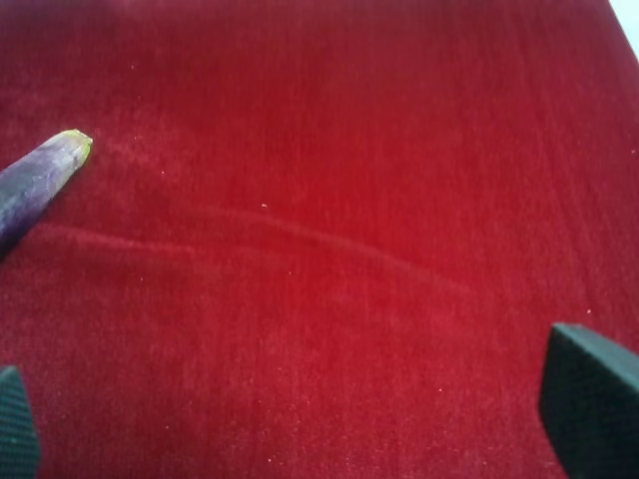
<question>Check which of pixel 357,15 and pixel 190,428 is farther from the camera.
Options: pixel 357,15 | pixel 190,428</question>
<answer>pixel 357,15</answer>
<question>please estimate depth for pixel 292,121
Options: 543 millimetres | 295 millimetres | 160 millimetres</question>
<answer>543 millimetres</answer>
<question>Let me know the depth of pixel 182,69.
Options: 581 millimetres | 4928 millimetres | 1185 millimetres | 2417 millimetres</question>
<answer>581 millimetres</answer>
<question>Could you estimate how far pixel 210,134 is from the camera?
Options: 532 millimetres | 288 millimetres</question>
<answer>532 millimetres</answer>
